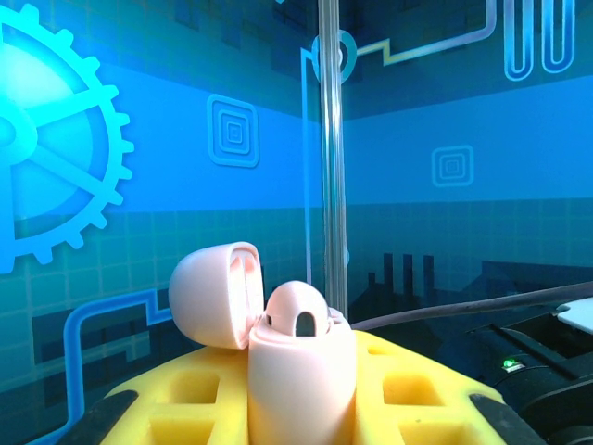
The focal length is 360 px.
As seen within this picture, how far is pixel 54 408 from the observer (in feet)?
1.322

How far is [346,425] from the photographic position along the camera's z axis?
0.203 ft

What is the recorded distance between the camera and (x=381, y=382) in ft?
0.216

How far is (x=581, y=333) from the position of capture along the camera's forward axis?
157 millimetres

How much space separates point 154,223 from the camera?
50.4cm

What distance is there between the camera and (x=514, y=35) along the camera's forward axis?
1.991 ft

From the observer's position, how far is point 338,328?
6.9cm

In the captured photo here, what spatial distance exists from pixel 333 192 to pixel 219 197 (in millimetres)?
307

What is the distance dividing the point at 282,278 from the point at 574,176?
52.8cm

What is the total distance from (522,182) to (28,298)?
73.2cm

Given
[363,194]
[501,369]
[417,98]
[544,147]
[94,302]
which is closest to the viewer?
[501,369]

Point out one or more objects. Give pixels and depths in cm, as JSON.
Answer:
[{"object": "pink charging case", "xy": [301, 372], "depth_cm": 5.9}]

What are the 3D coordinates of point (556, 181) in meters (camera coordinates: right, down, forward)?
(0.427, -0.067, 0.586)

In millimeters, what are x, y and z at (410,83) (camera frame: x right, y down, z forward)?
(228, -277, 721)

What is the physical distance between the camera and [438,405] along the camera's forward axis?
0.062 metres

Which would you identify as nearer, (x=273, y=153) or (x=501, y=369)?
(x=501, y=369)

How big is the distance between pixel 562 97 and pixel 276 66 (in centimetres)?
49.8

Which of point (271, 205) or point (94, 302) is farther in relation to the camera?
point (271, 205)
